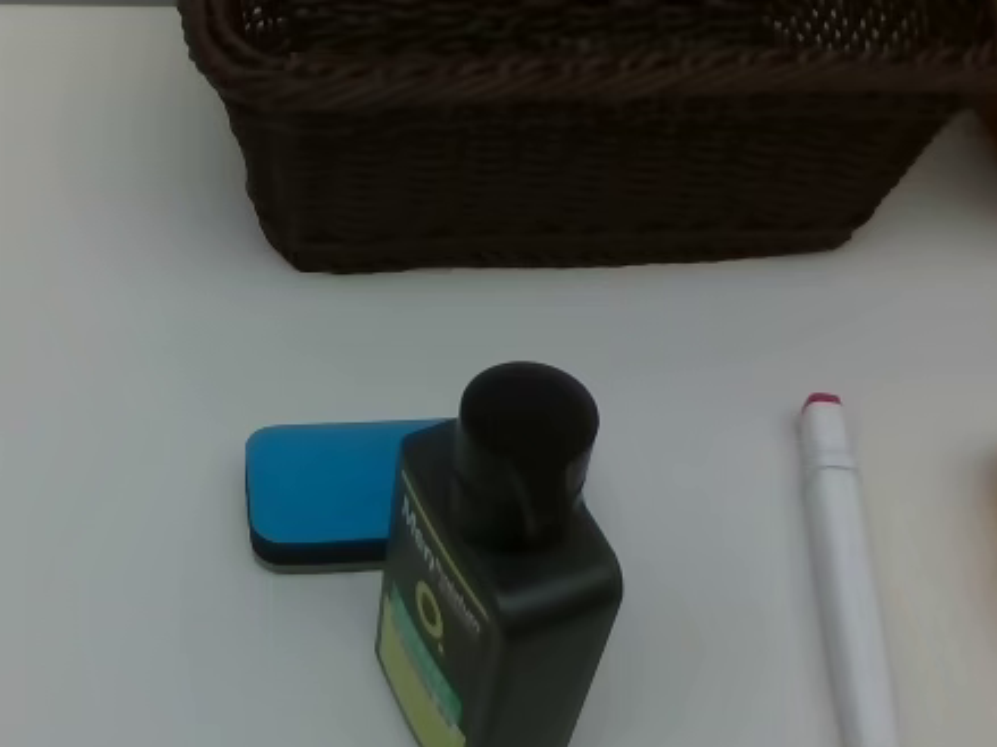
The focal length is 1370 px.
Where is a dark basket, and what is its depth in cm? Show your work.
Location: (591, 137)
Endpoints: (235, 136), (936, 136)
Size in the image = 936 - 235 = 701 px
Physical size ≈ 24.9 cm
Distance = focal length × physical size / size in the image = 1370 × 24.9 / 701 = 48.7 cm
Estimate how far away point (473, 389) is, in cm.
31.5
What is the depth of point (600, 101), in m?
0.443
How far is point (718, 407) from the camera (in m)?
0.500
